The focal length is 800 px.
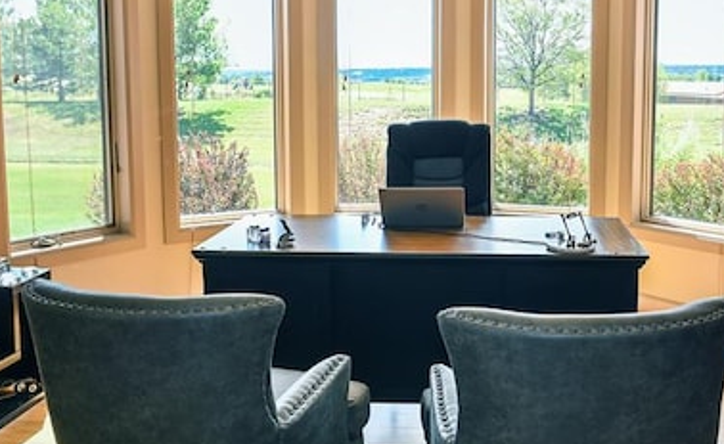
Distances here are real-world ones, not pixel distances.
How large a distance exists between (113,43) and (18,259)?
1288mm

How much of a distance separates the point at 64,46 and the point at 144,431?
3.04 m

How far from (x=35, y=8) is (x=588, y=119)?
3198mm

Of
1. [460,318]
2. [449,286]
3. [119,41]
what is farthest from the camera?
[119,41]

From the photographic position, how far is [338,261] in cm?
315

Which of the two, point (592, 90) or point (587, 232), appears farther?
point (592, 90)

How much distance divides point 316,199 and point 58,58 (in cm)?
170

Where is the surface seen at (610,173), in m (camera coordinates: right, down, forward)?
(1.54, -0.30, 4.80)

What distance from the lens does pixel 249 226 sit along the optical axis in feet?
11.7

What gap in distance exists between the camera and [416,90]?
5.17m

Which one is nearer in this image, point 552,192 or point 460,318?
point 460,318

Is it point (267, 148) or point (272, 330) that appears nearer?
point (272, 330)

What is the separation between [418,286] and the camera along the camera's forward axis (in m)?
3.19

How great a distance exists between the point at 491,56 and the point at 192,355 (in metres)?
3.62

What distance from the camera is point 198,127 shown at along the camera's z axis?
4.95 m

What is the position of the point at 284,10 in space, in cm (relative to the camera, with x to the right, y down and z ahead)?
(-48, -131, 492)

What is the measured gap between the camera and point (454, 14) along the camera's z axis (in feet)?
16.3

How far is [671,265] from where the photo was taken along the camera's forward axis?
15.1ft

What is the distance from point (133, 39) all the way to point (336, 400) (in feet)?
9.66

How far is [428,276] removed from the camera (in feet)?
10.4

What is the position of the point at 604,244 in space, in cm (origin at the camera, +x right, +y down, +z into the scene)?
(97, 9, 313)

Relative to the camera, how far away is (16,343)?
12.1ft

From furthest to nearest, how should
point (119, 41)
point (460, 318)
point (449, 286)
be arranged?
1. point (119, 41)
2. point (449, 286)
3. point (460, 318)
